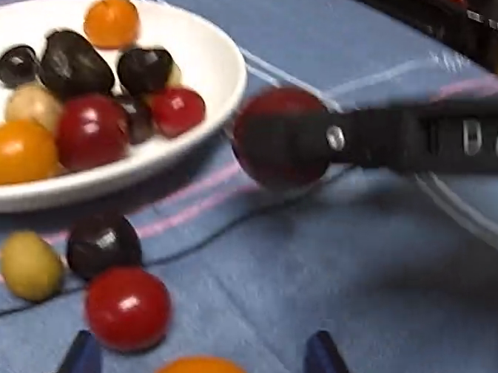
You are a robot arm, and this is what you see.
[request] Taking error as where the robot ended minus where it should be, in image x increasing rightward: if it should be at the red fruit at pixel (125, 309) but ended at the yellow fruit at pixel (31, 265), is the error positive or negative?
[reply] negative
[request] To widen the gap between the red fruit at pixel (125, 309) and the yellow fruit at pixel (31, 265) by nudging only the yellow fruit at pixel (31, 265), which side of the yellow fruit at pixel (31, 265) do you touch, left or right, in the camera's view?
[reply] right
